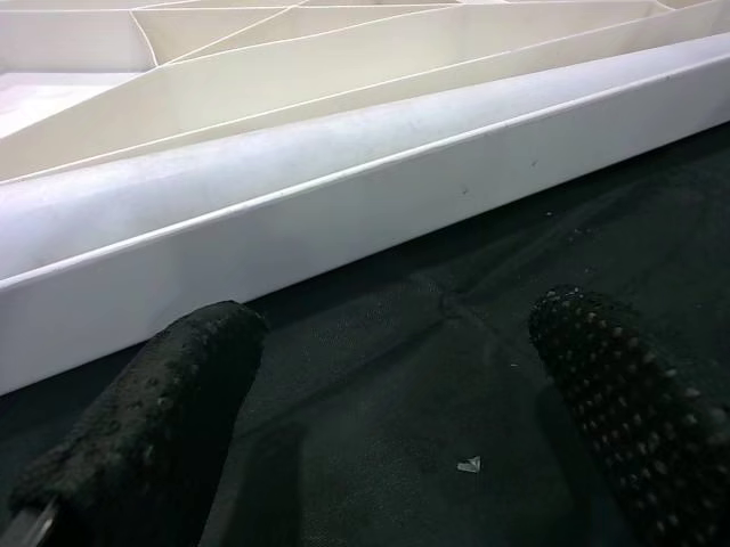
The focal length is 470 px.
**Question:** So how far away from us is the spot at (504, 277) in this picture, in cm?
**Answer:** Approximately 15.1 cm

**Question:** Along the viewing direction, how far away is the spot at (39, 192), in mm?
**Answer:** Approximately 100 mm

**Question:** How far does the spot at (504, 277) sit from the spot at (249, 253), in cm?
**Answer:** Approximately 8.2 cm

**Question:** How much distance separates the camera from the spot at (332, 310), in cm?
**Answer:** Approximately 14.2 cm

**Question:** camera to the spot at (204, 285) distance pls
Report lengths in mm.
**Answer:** Approximately 122 mm

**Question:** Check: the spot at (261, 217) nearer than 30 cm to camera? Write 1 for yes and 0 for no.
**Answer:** 1

